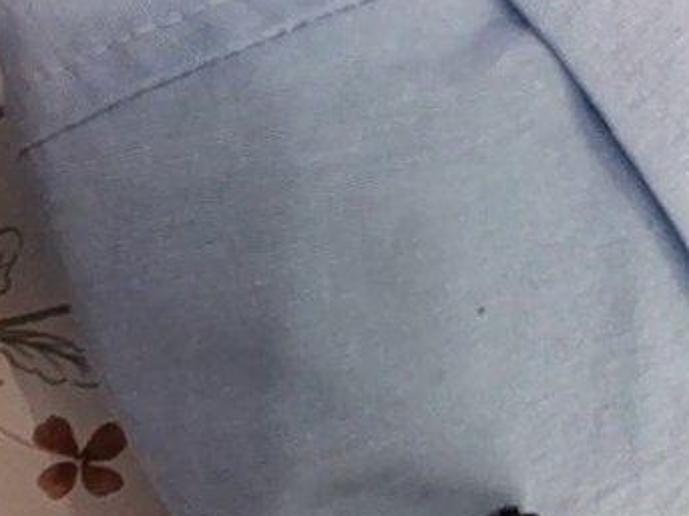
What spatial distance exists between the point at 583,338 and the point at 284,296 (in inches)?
1.61

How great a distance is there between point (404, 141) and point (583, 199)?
0.026m

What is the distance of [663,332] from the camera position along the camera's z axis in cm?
9.1

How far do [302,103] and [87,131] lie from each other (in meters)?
0.022

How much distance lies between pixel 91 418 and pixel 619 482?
3.06 inches

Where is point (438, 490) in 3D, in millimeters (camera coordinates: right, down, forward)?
(12, 30, 84)

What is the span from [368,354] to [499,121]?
0.099 ft

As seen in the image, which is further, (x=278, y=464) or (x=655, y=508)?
(x=655, y=508)

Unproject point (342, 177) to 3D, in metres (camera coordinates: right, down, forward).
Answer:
(0.000, -0.008, 0.071)

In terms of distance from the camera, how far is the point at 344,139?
70 millimetres

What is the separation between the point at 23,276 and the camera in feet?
0.271

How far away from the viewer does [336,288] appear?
0.074m

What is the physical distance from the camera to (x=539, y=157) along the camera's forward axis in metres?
0.078

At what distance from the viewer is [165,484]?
0.075 m

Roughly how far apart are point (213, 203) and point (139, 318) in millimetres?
15

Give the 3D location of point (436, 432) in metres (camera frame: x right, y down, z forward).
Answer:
(0.011, 0.022, 0.082)

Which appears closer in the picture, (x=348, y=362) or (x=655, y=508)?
(x=348, y=362)

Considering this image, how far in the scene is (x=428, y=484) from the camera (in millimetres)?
83

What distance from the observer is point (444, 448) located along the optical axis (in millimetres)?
83

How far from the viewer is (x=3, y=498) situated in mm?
86

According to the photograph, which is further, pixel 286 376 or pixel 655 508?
pixel 655 508
